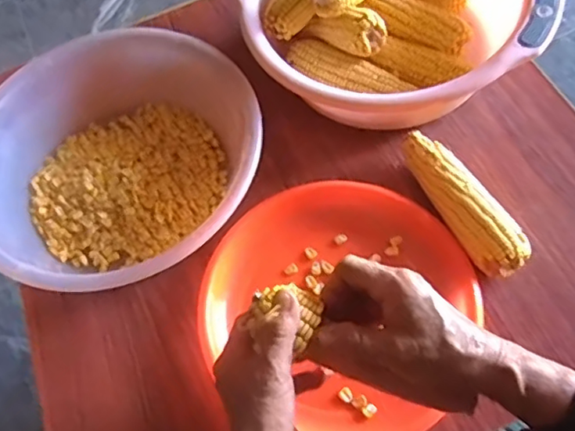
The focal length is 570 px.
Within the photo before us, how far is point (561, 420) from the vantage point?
14.68 inches

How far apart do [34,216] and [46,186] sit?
34 mm

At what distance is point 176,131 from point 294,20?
0.171 m

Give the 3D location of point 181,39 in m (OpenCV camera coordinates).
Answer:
(-0.109, -0.179, 0.570)

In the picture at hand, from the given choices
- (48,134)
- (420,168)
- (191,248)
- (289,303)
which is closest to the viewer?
(289,303)

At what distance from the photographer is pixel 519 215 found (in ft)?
1.784

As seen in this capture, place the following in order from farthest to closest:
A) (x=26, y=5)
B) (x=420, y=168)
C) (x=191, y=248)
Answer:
(x=26, y=5) > (x=420, y=168) > (x=191, y=248)

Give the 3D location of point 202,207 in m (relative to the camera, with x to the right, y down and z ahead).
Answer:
(-0.087, -0.009, 0.578)

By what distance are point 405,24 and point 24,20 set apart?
3.767ft

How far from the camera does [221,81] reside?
56.2 centimetres

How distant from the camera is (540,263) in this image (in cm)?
52.1

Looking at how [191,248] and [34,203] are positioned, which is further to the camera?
[34,203]

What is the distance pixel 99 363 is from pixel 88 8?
1136mm

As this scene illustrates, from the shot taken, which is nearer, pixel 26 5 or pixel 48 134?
pixel 48 134

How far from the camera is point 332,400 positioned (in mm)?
489

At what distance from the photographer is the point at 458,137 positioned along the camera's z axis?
23.26 inches

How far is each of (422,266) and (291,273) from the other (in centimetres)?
12.1

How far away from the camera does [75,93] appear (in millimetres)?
614

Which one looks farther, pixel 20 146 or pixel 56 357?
pixel 20 146

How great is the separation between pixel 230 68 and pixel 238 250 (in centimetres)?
17.8

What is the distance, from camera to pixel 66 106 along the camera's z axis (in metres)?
0.615

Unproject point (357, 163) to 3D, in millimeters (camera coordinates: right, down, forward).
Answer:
(73, -55, 595)

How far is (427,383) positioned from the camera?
389 millimetres
